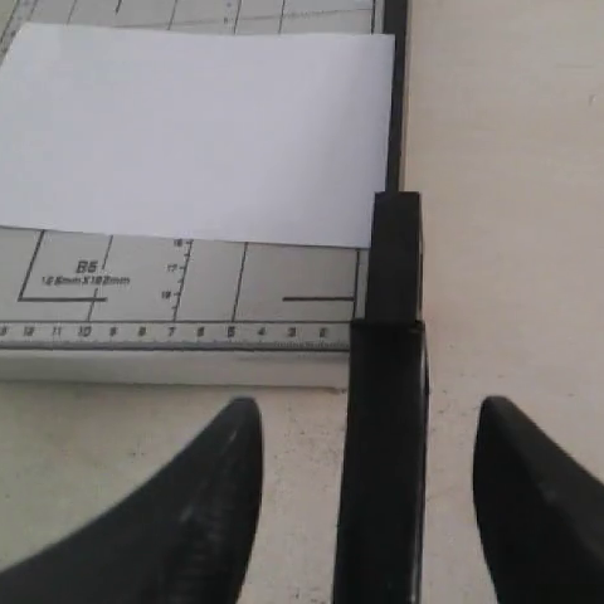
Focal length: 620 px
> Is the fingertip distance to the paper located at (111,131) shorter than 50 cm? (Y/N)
Y.
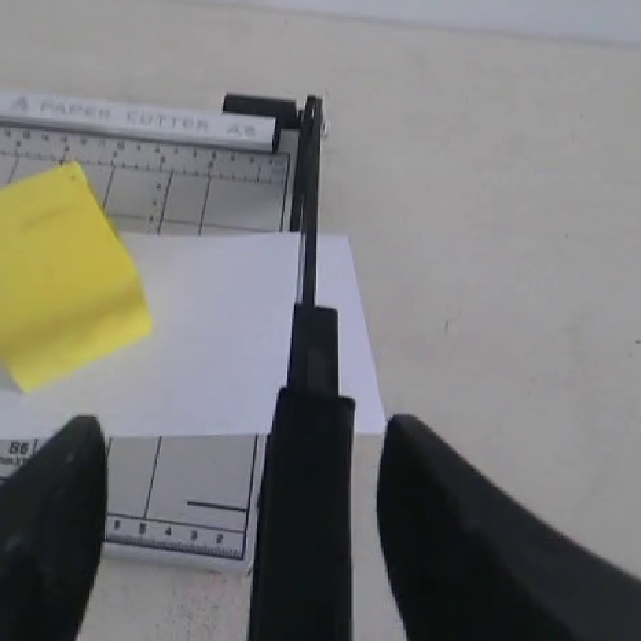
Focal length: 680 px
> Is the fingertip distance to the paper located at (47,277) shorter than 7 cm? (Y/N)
N.
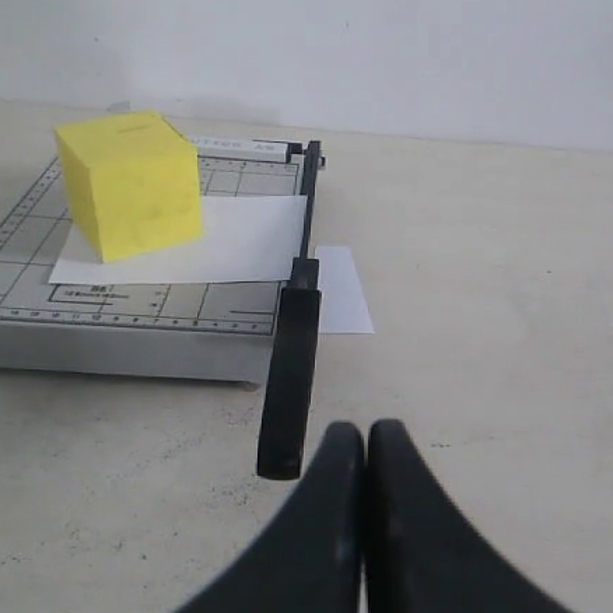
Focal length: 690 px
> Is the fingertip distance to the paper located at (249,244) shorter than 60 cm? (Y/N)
Y.
